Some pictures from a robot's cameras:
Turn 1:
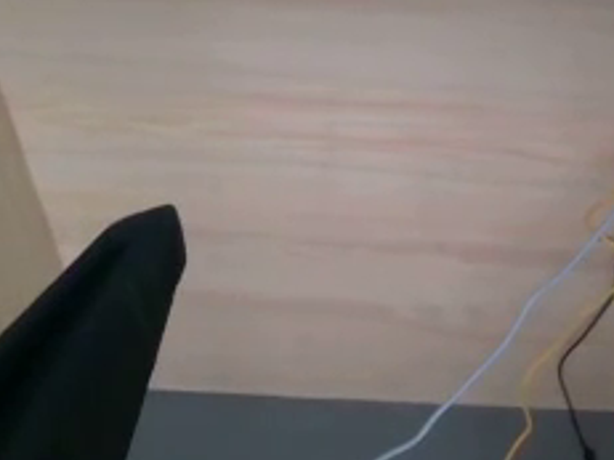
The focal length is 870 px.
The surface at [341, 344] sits 46.3 in from the camera.
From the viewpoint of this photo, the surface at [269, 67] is 35.5 in away.
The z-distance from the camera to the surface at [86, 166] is 40.1 in.
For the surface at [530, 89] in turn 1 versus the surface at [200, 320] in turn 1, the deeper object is the surface at [200, 320] in turn 1.
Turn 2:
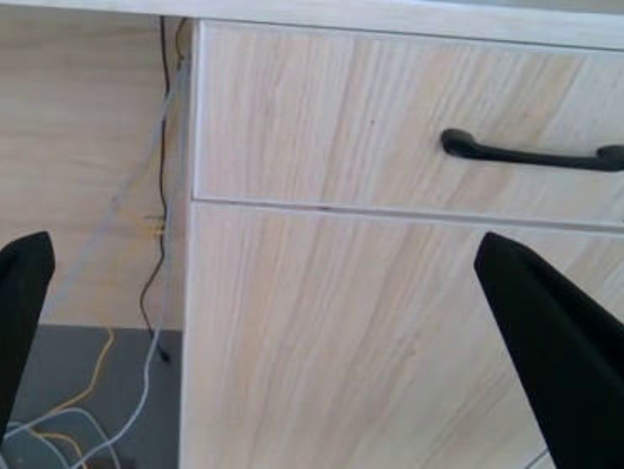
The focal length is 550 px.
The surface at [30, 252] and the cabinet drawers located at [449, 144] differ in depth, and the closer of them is the surface at [30, 252].
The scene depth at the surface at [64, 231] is 40.8 in.
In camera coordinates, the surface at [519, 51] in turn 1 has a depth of 33.3 in.
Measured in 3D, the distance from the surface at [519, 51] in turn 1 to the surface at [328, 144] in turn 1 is 8.8 in.
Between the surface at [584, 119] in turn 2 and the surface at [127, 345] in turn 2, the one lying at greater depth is the surface at [127, 345] in turn 2.
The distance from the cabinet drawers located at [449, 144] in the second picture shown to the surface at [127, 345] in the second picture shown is 38.8 in.
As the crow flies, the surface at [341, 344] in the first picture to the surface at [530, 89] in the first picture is 17.9 in.
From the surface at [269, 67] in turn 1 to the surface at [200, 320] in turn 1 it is 15.6 in.
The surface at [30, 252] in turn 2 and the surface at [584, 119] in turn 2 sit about 14.6 in from each other.
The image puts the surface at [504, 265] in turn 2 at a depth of 5.2 in.
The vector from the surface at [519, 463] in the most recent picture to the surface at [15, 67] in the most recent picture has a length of 34.9 in.
